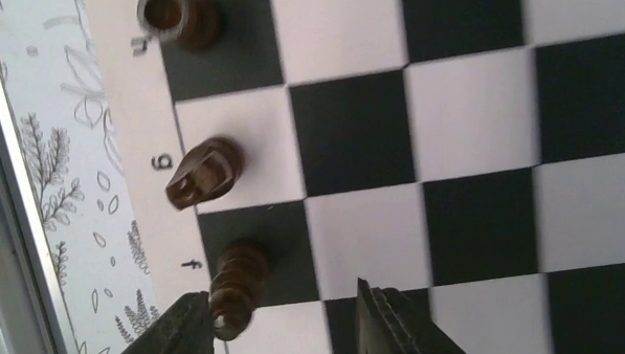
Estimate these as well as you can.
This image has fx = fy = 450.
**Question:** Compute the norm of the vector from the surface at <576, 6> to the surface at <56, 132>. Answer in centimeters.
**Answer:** 17 centimeters

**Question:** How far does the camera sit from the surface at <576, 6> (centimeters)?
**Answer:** 13 centimeters

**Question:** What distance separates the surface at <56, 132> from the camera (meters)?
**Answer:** 0.14 meters

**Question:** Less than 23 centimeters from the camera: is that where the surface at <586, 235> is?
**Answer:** yep

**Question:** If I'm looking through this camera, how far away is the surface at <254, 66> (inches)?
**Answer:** 5 inches

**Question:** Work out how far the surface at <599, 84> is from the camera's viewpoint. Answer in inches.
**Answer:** 6 inches

